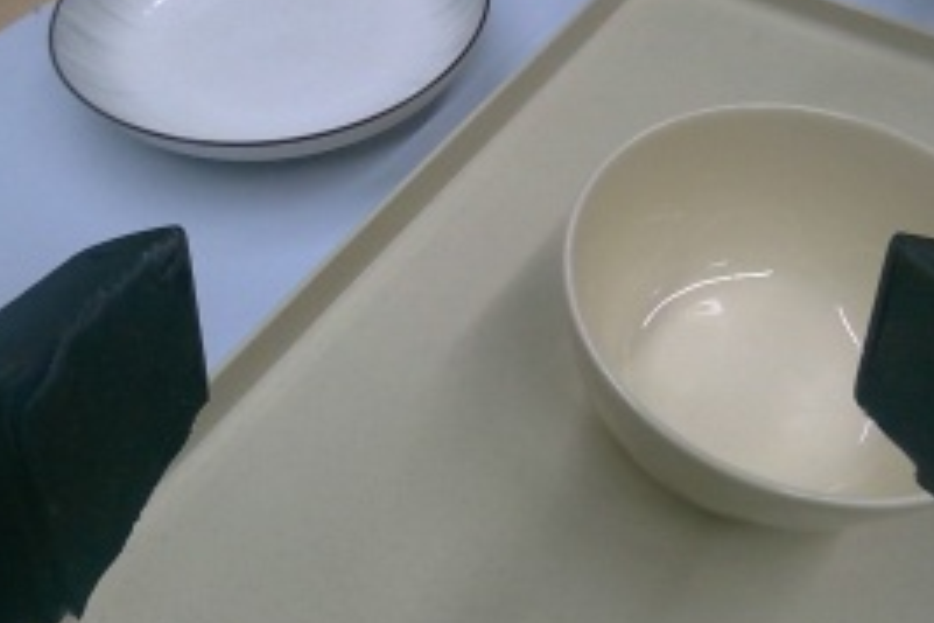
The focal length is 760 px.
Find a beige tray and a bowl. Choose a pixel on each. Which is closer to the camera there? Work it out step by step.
Beige tray: pixel (411, 561), depth ≈ 21.2 cm
Bowl: pixel (271, 19), depth ≈ 35.3 cm
Comparison: 21.2 < 35.3
Closer to the camera: beige tray
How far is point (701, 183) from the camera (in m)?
0.23
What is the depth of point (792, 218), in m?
0.24
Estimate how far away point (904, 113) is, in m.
0.31
